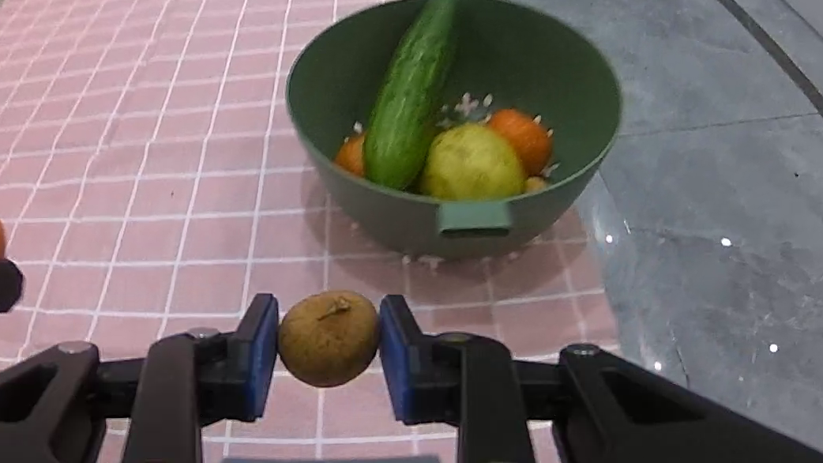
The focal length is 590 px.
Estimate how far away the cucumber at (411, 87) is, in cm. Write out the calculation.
True span ≈ 3.4 cm
Edge pixels: (384, 78), (439, 97)
Span in pixels = √((439 − 384)² + (97 − 78)²) = 58 px
Depth = focal length × true span / span in pixels = 590 × 3.4 / 58 = 34.6 cm
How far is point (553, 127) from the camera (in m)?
0.39
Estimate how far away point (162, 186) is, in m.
0.41
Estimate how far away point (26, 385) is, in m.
0.08
